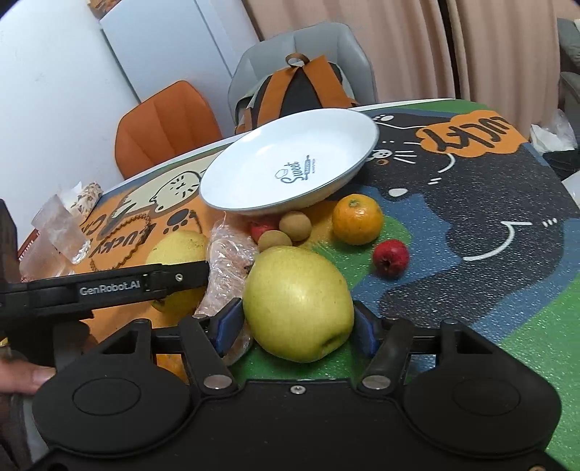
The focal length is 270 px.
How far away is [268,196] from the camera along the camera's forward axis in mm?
283

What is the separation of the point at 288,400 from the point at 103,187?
1151 millimetres

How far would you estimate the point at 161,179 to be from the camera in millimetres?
483

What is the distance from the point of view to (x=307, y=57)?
678 millimetres

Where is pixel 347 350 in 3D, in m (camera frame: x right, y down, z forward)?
(0.030, 0.067, 0.151)

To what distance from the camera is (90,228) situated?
1.570ft

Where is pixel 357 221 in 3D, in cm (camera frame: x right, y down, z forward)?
(4.2, -1.3, 18.6)

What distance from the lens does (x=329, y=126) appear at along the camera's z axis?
318mm

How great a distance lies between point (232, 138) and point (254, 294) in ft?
1.430

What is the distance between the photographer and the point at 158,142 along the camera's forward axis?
38.82 inches

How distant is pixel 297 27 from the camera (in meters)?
1.083

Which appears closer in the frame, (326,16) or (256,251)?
(256,251)

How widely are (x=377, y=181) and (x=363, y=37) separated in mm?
1281

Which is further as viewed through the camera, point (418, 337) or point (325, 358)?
point (325, 358)

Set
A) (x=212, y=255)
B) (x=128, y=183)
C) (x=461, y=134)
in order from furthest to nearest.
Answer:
(x=128, y=183)
(x=461, y=134)
(x=212, y=255)

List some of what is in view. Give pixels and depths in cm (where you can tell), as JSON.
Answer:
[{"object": "green-yellow pear", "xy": [299, 303], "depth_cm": 11.5}, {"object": "small red fruit", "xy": [390, 258], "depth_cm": 16.6}, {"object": "plastic-wrapped fruit", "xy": [227, 268], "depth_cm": 18.6}, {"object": "glass", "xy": [60, 234]}]

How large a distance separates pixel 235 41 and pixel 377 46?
2.348 feet

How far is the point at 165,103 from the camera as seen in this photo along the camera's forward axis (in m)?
0.923
